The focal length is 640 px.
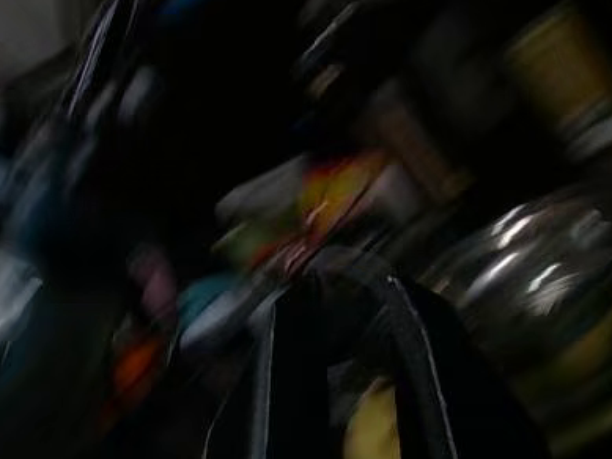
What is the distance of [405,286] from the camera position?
0.097 m

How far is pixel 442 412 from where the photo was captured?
7.3 centimetres

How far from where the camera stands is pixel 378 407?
391mm

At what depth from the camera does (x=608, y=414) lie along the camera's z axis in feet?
0.897

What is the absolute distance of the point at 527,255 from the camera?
361 millimetres

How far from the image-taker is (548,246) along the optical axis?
355mm

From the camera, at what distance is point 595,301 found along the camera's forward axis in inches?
11.83

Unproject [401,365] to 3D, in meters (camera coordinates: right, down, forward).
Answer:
(0.013, 0.018, 0.085)

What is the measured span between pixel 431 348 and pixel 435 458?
0.015 metres

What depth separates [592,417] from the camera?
275 millimetres

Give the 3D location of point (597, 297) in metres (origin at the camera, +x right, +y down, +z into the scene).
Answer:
(0.135, 0.031, 0.301)

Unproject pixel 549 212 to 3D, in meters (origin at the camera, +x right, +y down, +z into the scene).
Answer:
(0.141, -0.010, 0.374)

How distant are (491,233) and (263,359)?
339 mm

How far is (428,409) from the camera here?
75 millimetres
